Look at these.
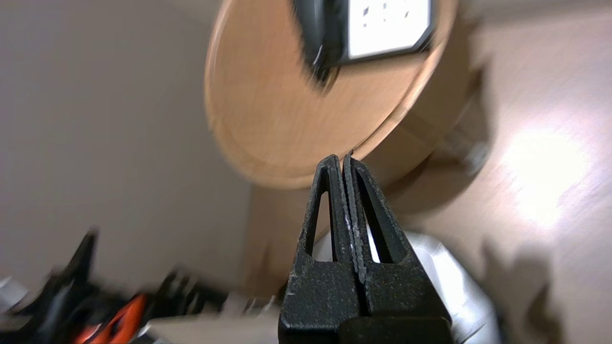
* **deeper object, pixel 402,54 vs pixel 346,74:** Pixel 346,74
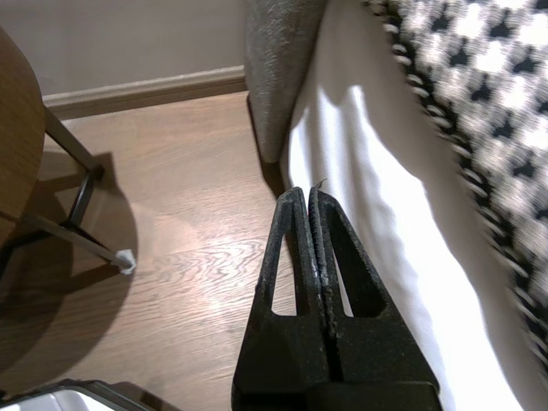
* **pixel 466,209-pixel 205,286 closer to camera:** Pixel 466,209
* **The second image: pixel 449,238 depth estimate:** 22.7 cm
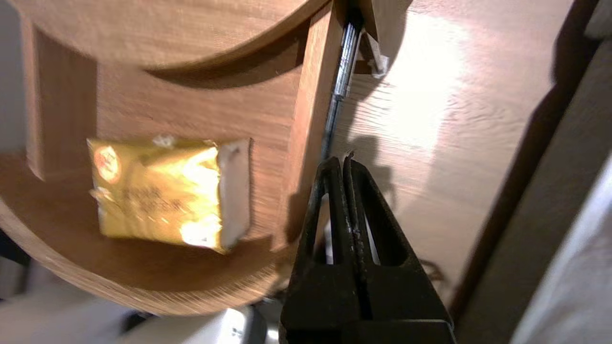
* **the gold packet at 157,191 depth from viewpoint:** 27.6 cm
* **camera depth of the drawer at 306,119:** 23.0 cm
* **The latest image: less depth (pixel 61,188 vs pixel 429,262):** Pixel 61,188
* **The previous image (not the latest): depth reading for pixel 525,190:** 16.6 cm
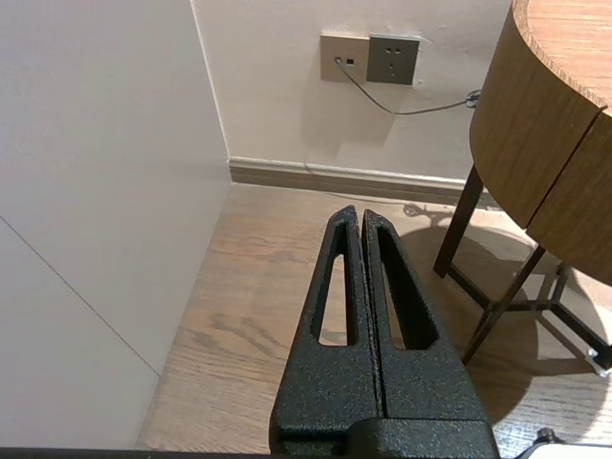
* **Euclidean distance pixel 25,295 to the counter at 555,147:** 60.6 cm
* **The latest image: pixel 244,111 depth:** 92.4 cm
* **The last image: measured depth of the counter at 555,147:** 35.9 cm
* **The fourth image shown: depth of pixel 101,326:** 67.1 cm
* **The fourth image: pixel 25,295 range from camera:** 51.5 cm
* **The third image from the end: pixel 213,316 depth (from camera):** 80.5 cm
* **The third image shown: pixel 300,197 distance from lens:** 24.9 cm
